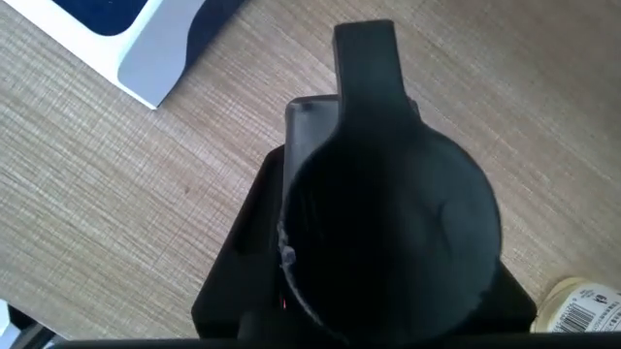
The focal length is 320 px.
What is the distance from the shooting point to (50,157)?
16.5 cm

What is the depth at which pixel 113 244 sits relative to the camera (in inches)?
6.60

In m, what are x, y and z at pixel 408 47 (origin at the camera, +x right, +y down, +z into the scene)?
(0.056, -0.072, 0.183)

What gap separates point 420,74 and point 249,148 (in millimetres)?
107

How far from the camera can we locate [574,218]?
192 millimetres

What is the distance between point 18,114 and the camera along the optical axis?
6.42 inches

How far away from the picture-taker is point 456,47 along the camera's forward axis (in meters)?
0.185

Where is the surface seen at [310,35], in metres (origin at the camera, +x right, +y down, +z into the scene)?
(-0.001, -0.076, 0.177)

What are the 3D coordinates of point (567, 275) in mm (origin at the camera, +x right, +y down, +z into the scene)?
(156, 65, 191)

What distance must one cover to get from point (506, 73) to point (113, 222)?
0.789 feet

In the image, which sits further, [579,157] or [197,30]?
[579,157]

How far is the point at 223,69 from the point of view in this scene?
17.2 cm

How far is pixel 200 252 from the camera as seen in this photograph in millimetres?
172

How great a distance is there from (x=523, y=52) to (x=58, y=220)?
0.281m

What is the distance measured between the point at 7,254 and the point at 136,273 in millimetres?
67

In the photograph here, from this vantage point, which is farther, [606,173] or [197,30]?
[606,173]

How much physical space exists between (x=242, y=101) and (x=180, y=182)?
5.6cm

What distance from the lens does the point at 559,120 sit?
19.1cm

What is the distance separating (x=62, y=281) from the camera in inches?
6.51

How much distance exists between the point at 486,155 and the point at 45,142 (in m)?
0.246
